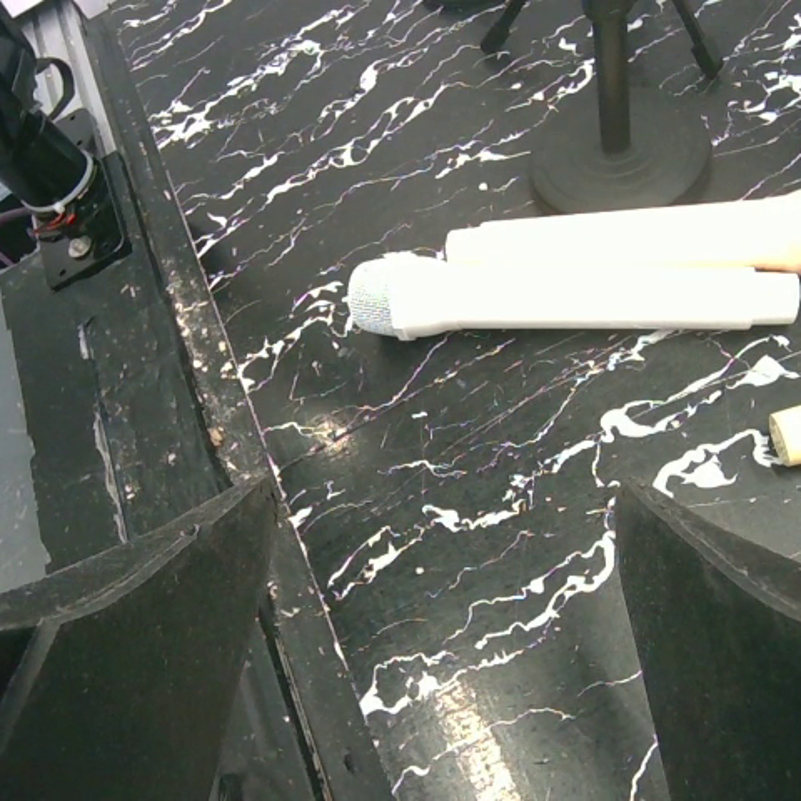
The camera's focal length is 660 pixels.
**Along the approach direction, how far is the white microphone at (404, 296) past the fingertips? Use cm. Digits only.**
19.2

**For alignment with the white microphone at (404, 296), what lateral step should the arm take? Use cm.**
left: 2.2

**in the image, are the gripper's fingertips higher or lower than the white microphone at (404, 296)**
lower

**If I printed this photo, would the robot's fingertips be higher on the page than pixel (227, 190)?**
no

